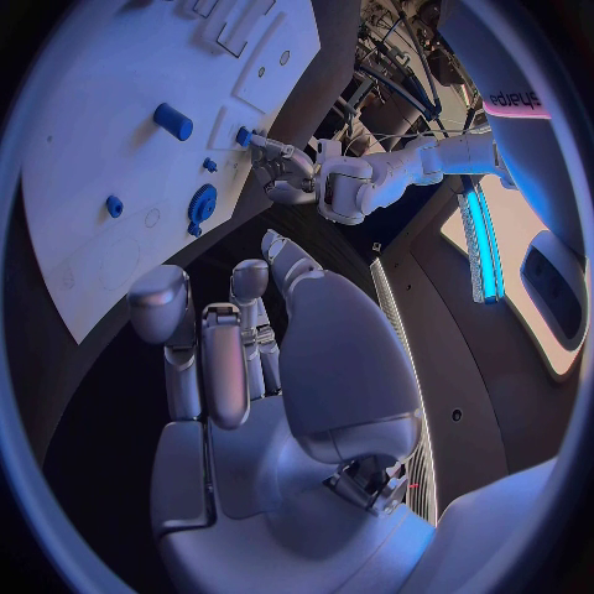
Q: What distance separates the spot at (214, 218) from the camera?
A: Approximately 0.348m.
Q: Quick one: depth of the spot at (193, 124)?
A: The camera is 0.134m from the spot at (193, 124).
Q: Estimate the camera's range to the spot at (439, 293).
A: Somewhere near 1.410m.
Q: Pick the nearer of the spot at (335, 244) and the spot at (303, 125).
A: The spot at (303, 125), by the look of it.
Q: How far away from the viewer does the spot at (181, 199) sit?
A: 0.203m, roughly.
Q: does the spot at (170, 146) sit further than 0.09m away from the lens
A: Yes.
